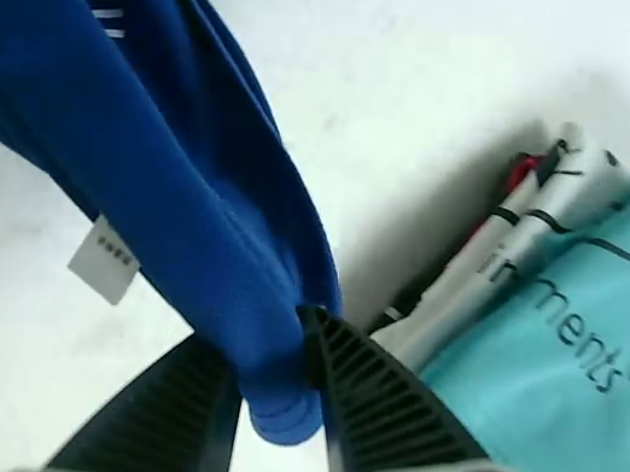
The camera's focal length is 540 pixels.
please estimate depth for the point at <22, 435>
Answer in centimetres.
about 24.3 cm

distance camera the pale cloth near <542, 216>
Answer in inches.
about 9.1 in

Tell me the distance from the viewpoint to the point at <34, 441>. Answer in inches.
about 9.6 in

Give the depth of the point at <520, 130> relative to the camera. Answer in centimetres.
about 26.9 cm

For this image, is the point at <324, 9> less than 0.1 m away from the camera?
no

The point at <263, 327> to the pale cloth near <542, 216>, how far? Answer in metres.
about 0.157 m

